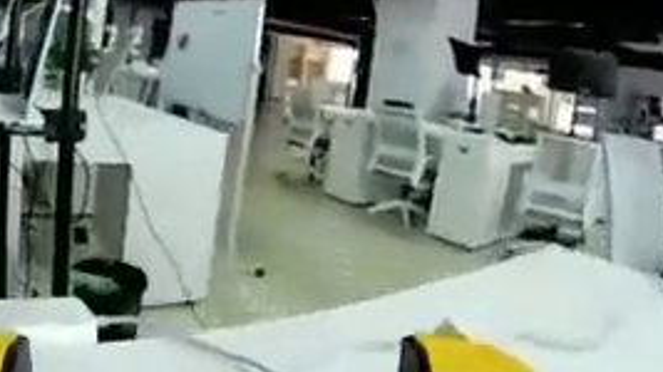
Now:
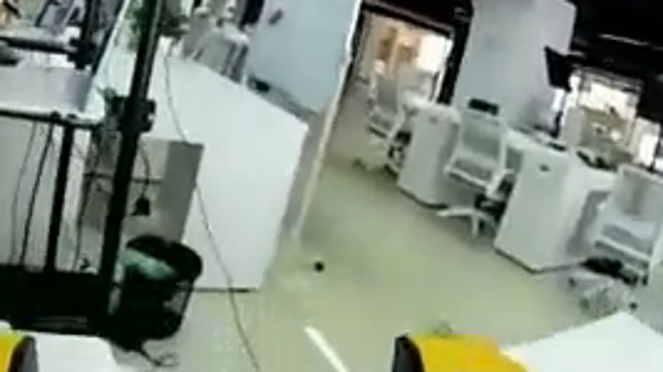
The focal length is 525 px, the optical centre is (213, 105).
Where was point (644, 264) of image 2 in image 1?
[578, 223]
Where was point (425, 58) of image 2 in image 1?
[335, 70]
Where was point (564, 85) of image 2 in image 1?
[474, 72]
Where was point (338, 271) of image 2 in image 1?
[278, 275]
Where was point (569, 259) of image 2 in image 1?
[504, 232]
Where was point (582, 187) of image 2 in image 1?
[504, 161]
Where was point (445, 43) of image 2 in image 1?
[353, 52]
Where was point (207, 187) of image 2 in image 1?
[139, 206]
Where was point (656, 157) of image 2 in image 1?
[575, 123]
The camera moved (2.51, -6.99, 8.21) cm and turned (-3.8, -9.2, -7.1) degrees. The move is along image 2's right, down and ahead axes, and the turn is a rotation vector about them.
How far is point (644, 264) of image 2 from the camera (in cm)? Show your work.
In image 1: (578, 223)
Lens distortion: too large to triangulate
Depth by eye ≈ 228.5 cm
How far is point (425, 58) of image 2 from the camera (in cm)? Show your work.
In image 1: (335, 70)
Lens distortion: too large to triangulate
Depth by eye ≈ 505.8 cm
